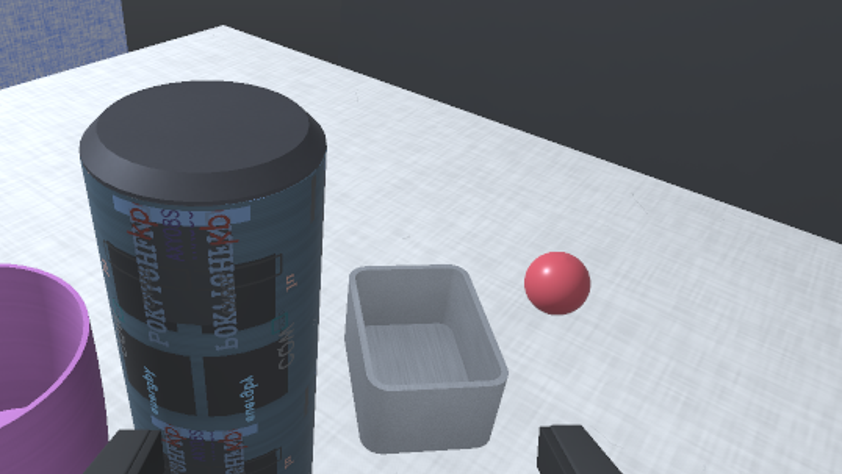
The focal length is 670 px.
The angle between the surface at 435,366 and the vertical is 90°.
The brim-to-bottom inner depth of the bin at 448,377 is 31 millimeters.
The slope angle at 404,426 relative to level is 90°.
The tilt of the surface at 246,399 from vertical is 0°.
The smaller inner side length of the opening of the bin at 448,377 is 45 millimeters.
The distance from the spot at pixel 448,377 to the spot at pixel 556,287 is 64 millimeters.
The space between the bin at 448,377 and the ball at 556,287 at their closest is 36 millimeters.
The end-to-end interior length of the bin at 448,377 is 62 millimeters.
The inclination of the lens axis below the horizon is 35°.
